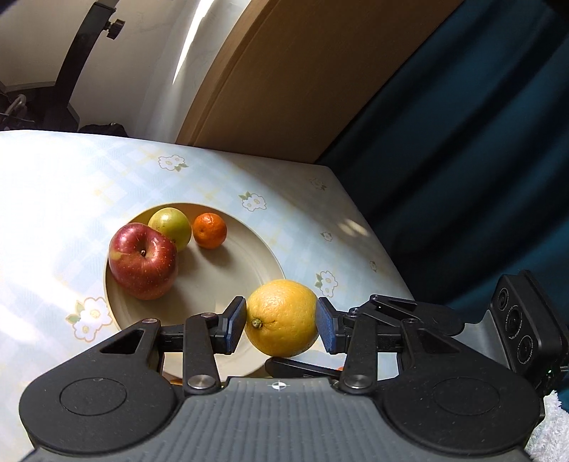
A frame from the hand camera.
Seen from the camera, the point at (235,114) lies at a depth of 42.1 cm.
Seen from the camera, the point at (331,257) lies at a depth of 43.1 cm.
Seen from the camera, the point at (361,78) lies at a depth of 44.0 cm.
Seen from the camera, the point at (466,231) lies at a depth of 48.7 cm.
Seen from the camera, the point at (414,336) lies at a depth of 8.1 cm.
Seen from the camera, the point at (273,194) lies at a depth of 44.8 cm.
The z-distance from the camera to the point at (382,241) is 61.9 cm.
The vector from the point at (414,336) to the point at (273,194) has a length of 38.8 cm.
